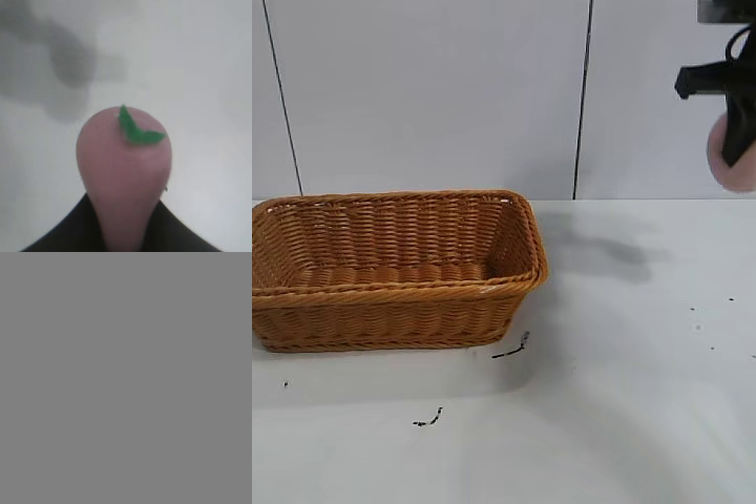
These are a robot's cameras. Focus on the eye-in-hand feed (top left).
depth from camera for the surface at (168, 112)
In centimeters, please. It's roughly 27.5 cm from the lens.
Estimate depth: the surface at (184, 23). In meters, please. The depth is 0.264 m.
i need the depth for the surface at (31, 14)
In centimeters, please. Approximately 26.0 cm.
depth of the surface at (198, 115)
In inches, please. Estimated at 10.9 in.
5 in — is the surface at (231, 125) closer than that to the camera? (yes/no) No
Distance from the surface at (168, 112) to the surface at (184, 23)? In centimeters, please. 8.9 cm or so.
